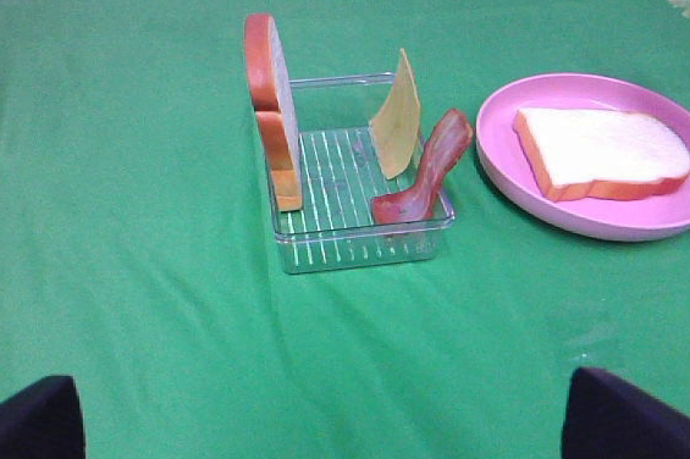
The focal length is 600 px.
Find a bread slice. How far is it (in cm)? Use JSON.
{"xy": [584, 153], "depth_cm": 51.5}
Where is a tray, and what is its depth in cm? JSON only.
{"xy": [331, 233], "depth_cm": 43.8}
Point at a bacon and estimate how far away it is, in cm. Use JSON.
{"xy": [448, 142], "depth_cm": 44.9}
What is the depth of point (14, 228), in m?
0.490
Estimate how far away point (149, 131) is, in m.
0.575
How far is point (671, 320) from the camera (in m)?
0.443
